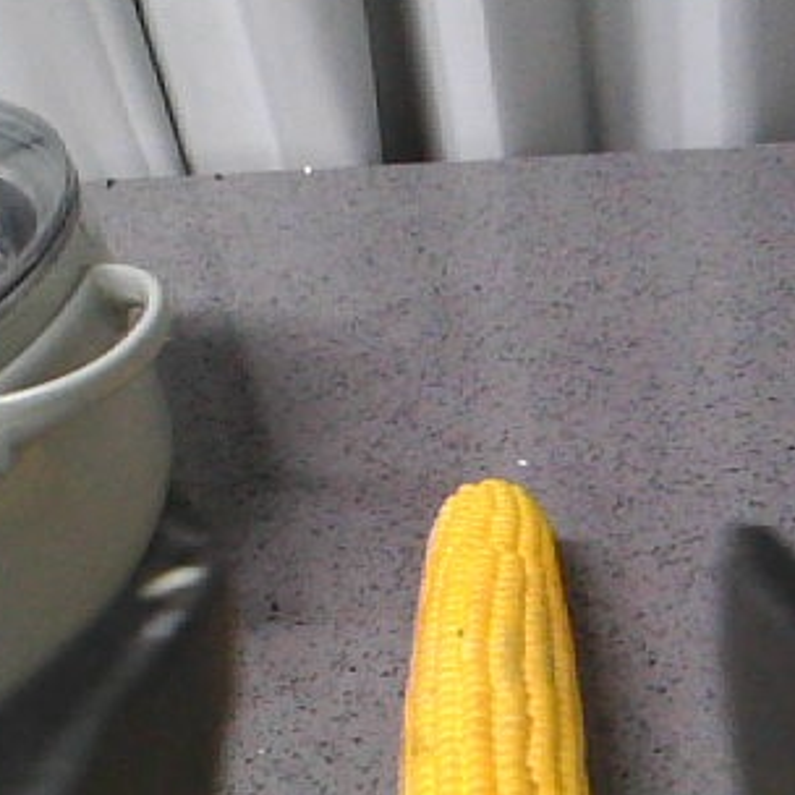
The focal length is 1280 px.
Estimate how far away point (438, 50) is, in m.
0.67
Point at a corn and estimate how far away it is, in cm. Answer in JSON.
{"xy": [495, 791], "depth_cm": 31.1}
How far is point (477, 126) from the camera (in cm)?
68.9
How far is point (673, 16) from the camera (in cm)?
66.0
